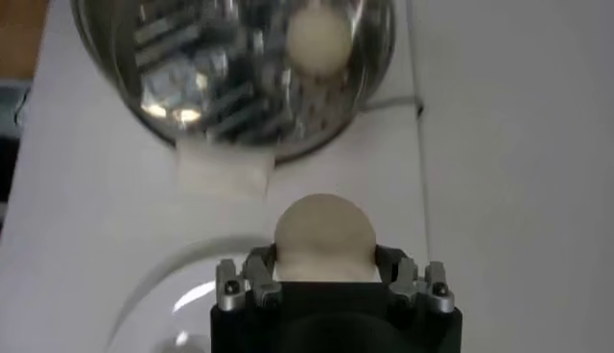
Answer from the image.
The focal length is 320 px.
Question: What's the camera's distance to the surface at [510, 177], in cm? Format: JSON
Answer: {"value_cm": 59.7}

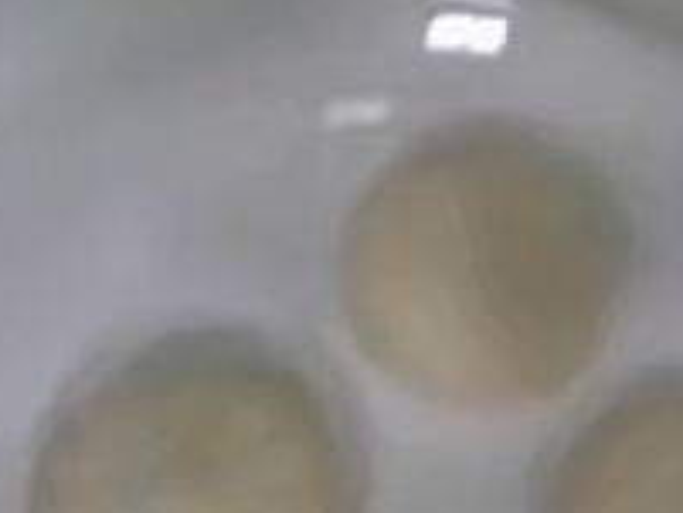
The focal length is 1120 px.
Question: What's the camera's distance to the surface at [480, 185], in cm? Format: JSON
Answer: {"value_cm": 33.2}

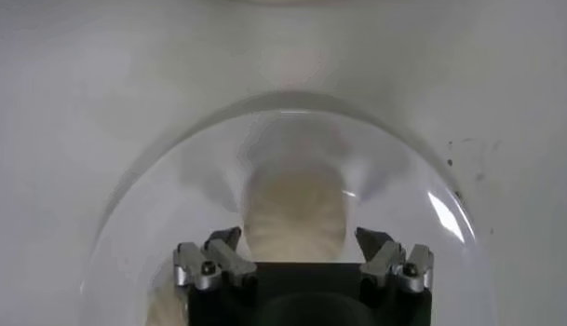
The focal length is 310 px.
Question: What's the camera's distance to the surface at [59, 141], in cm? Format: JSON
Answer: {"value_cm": 24.5}

